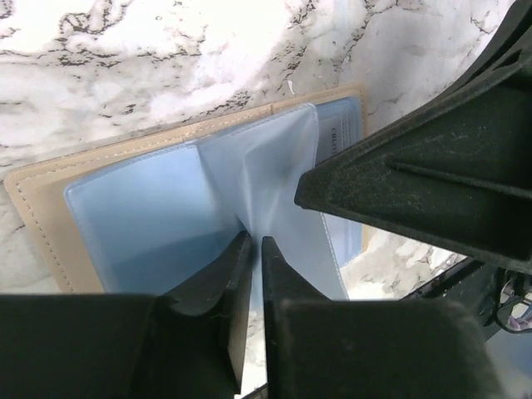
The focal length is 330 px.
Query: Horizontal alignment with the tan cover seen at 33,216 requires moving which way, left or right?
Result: left
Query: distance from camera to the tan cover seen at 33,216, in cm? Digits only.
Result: 11.2
